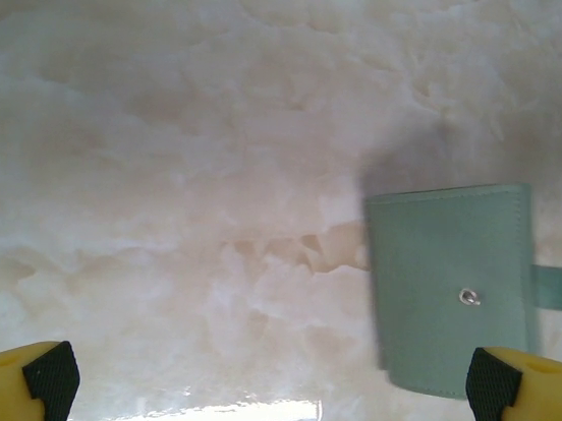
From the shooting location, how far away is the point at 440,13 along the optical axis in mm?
246

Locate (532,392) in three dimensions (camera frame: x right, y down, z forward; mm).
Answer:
(46, 33, 73)

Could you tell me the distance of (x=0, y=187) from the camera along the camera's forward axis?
5.99 inches

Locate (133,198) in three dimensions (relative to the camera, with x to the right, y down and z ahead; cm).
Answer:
(-6.4, -0.5, 17.3)

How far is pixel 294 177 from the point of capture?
206mm

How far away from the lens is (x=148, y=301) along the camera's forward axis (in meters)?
0.176

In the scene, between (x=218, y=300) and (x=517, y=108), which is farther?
(x=517, y=108)

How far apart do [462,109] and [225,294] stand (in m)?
0.186

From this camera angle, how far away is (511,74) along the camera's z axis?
27.3 cm

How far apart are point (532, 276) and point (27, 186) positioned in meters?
0.221

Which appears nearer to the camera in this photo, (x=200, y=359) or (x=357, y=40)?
(x=200, y=359)

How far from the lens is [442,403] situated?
25.1 centimetres

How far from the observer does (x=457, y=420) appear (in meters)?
0.257

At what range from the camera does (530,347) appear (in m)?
0.182

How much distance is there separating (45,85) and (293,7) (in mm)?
123

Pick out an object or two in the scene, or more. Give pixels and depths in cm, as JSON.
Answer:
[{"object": "card holder", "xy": [440, 266], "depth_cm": 19.8}, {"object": "plain metal snap stud", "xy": [469, 296], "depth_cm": 19.2}]

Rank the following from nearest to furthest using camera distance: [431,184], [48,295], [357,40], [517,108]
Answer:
[48,295] < [357,40] < [431,184] < [517,108]

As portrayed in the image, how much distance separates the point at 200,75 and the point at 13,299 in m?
0.123
